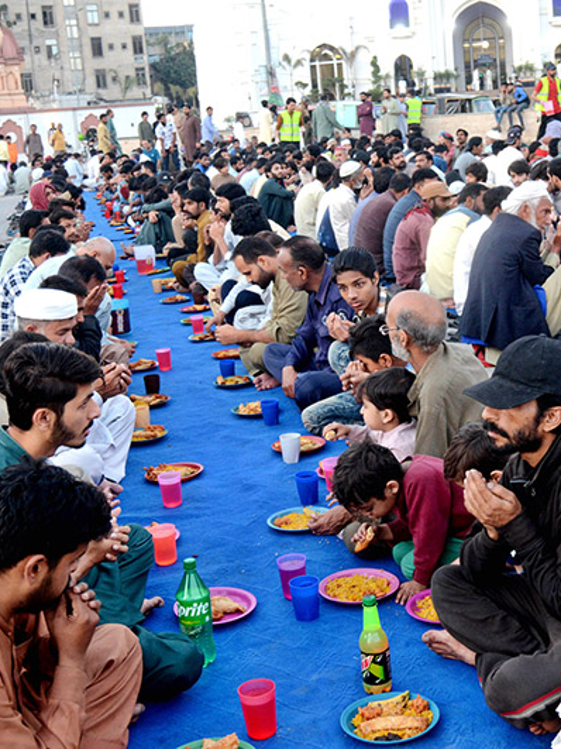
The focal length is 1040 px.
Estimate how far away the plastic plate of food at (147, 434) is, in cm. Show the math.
Endpoints: (131, 440), (166, 431)
Actual size: about 24.1 cm
Apparent size = sqrt((166 - 131)^2 + (440 - 431)^2) = 36 px
Distance from the camera = focal length * actual size / apparent size = 1040 * 24.1 / 36 = 696.2 cm
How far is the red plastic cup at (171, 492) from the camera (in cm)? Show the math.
Endpoints: (168, 471), (172, 508)
Actual size: about 20.5 cm
Apparent size = sqrt((172 - 168)^2 + (508 - 471)^2) = 37 px
Distance from the camera = focal length * actual size / apparent size = 1040 * 20.5 / 37 = 576.2 cm
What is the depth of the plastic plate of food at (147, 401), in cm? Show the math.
Endpoints: (131, 400), (169, 398)
Actual size: about 28.5 cm
Apparent size = sqrt((169 - 131)^2 + (400 - 398)^2) = 38 px
Distance from the camera = focal length * actual size / apparent size = 1040 * 28.5 / 38 = 780.0 cm
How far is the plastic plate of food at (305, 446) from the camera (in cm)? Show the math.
Endpoints: (272, 449), (326, 441)
Actual size: about 33.9 cm
Apparent size = sqrt((326 - 272)^2 + (449 - 441)^2) = 55 px
Distance from the camera = focal length * actual size / apparent size = 1040 * 33.9 / 55 = 641.0 cm
